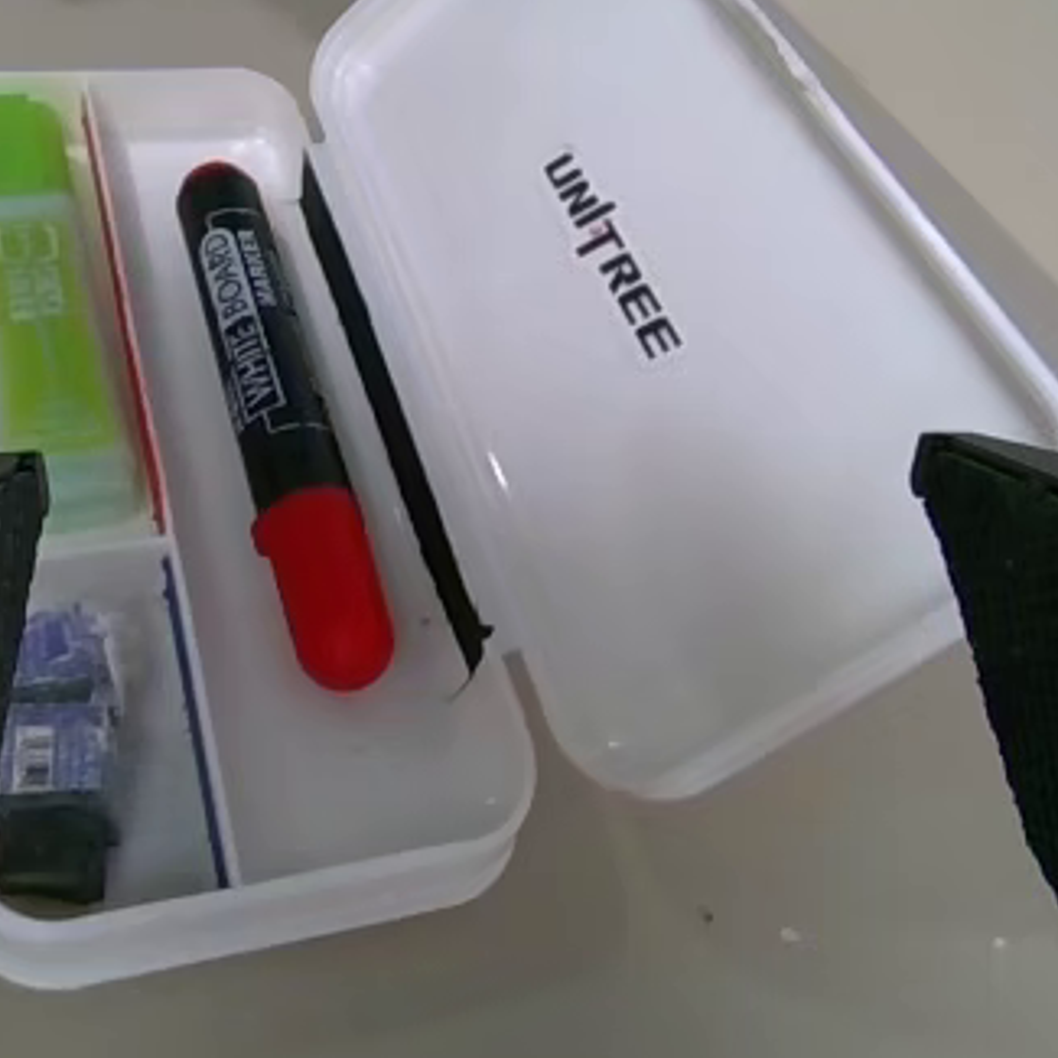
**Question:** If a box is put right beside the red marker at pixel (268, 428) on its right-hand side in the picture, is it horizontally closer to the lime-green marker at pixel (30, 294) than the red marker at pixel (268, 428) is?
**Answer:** no

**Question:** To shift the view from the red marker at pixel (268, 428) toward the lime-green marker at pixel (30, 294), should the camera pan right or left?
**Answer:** left

